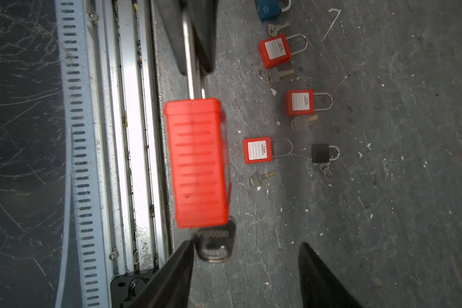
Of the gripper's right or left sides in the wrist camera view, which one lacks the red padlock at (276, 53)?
left
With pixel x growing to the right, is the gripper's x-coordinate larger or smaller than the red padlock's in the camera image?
smaller
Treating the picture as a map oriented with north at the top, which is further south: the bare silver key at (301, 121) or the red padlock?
the bare silver key
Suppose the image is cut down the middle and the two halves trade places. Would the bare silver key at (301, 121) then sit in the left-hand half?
yes
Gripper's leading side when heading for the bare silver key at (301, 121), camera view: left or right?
right
